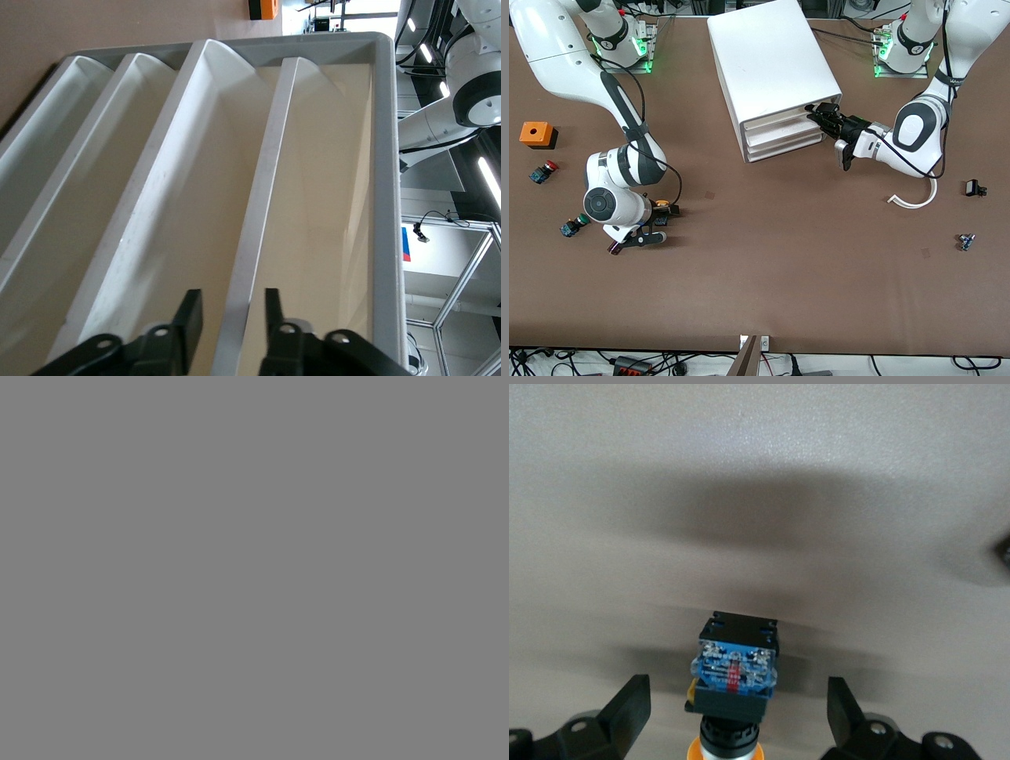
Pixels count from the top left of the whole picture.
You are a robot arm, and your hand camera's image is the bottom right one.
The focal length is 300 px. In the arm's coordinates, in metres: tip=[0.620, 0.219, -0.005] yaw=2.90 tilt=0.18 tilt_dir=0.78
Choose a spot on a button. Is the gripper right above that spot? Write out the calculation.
Button: pixel (735, 685)
Spot straight below the gripper: (741, 683)
Gap right in the picture ≈ 0.003 m
Gap up in the picture ≈ 0.021 m
Picture right, in the arm's axes = (cos(yaw), sin(yaw)) = (cos(2.90), sin(2.90)) = (-0.971, 0.239)
Picture up, in the arm's axes = (-sin(yaw), cos(yaw)) = (-0.239, -0.971)
Move = gap right × picture right + gap up × picture up = 0.003 × (-0.971, 0.239) + 0.021 × (-0.239, -0.971) = (-0.008, -0.020) m
New position = tip + move = (0.620, 0.219) + (-0.008, -0.020) = (0.612, 0.199) m
Length of the move = √((-0.008)² + (-0.020)²) = 0.022 m
Lined up (within 0.02 m)? 0.022 ≥ 0.02, so no
